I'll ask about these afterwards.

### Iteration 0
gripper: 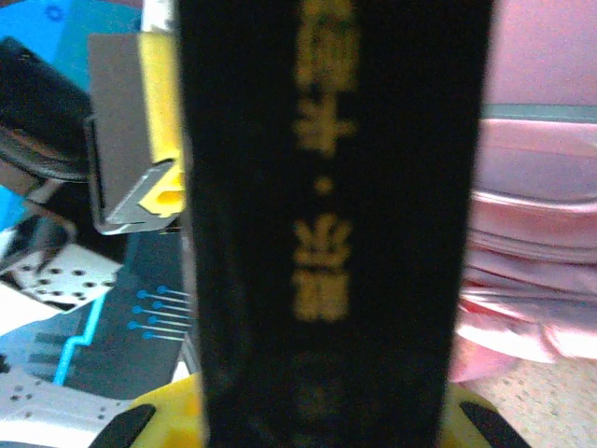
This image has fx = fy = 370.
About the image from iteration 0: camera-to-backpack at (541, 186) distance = 0.198 metres
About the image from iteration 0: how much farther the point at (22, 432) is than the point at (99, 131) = 0.273 metres

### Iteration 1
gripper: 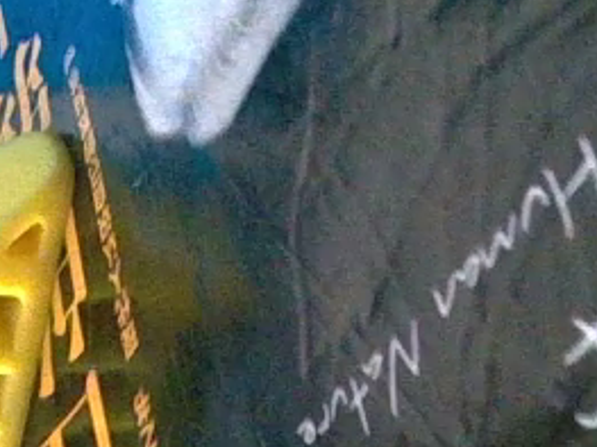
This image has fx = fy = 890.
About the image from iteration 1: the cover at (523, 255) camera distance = 0.059 metres
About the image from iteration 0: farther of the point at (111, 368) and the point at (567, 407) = the point at (111, 368)
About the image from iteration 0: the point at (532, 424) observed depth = 0.231 metres
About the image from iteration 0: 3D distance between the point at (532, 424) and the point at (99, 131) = 0.288 metres
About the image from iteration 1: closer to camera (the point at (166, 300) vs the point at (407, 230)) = the point at (407, 230)
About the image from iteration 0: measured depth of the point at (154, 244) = 0.809 metres
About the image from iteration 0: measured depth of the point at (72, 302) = 0.257 metres
